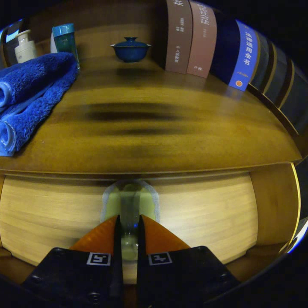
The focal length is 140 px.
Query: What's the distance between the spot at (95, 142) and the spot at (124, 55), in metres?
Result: 0.22 m.
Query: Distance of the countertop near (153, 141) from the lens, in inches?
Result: 4 in.
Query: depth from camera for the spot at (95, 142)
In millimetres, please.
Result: 91 mm.
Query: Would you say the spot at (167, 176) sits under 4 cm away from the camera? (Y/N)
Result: N.
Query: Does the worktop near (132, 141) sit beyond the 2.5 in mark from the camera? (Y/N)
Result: Y.
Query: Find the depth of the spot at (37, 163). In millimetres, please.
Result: 73 mm.
